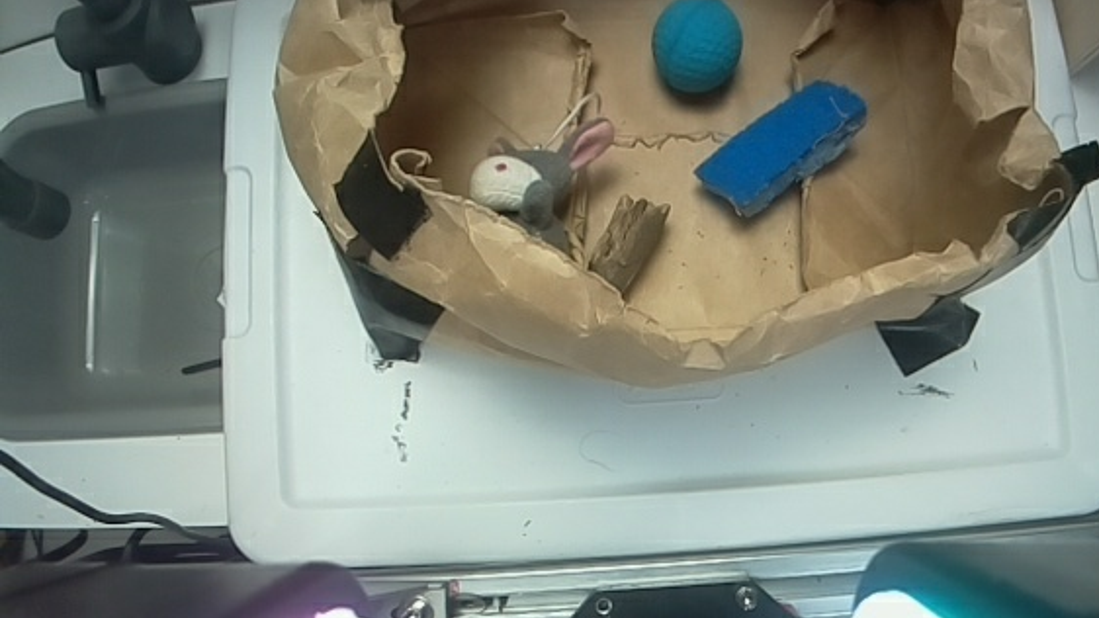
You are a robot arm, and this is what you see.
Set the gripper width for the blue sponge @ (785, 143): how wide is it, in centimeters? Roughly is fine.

About 3 cm.

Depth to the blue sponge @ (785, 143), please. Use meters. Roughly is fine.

The blue sponge @ (785, 143) sits about 0.27 m away.

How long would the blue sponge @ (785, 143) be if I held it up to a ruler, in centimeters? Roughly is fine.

7 cm.

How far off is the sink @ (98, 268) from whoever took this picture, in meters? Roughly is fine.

Roughly 0.32 m.

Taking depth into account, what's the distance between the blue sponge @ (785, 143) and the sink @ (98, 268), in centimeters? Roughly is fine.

About 35 cm apart.

